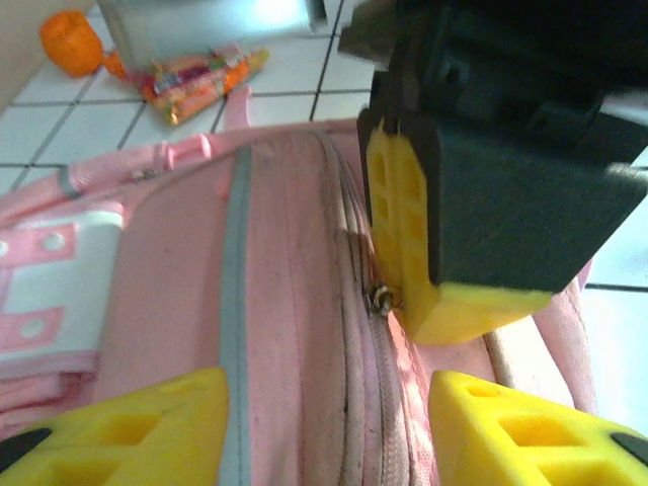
Query: Depth estimate for the surface at (x=287, y=360), please. I need it in mm.
Result: 134 mm
Query: The surface at (x=485, y=21) is how far from the surface at (x=373, y=189), in mm?
Result: 58 mm
Query: Can you tell how far the surface at (x=485, y=21) is from the camera, in mm?
Result: 75 mm
Query: which of the surface at (x=110, y=175) and the surface at (x=53, y=301) does the camera see from farther away
Result: the surface at (x=110, y=175)
Query: is the surface at (x=613, y=112) more distant from the lens than the surface at (x=136, y=177)
Yes or no?
Result: no
Query: The surface at (x=373, y=189) is how far from the camera, in mm?
Result: 126 mm
